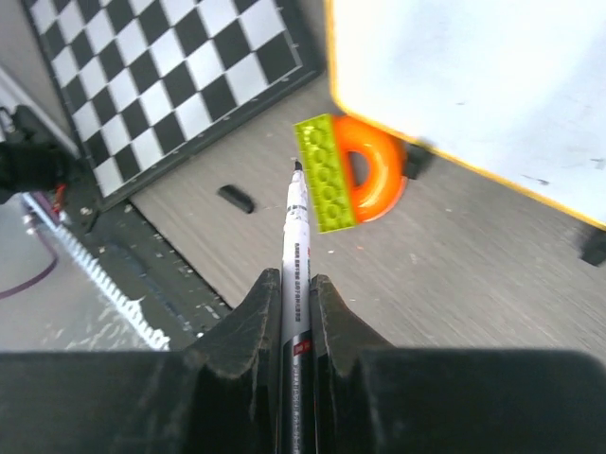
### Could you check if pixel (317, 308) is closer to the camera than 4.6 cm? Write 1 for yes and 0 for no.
0

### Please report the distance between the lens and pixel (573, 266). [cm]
approximately 30.0 cm

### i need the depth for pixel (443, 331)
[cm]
approximately 34.9 cm

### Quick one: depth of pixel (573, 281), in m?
approximately 0.301 m

